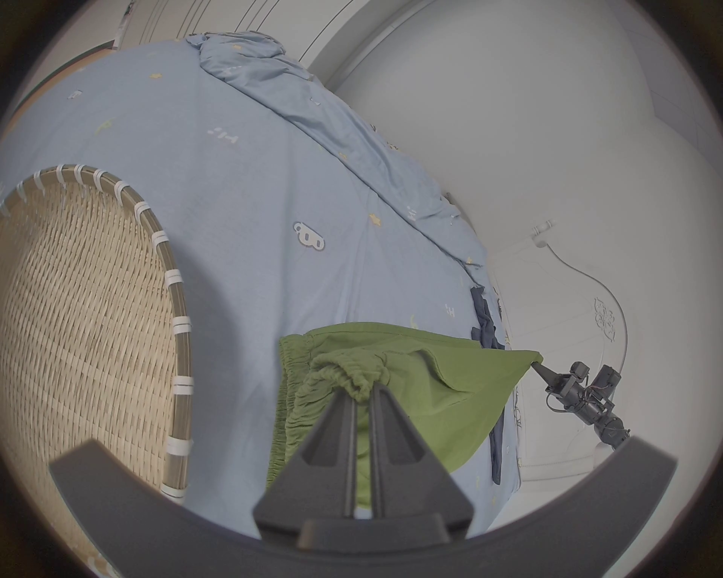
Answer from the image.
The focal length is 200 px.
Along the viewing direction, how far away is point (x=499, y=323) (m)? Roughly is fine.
0.90 m
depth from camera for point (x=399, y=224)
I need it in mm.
485 mm
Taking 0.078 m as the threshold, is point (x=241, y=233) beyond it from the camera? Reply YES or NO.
YES
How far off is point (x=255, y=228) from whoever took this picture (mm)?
208 mm
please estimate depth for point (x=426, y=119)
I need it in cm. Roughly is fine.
102 cm
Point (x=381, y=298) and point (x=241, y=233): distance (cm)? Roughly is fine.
22 cm
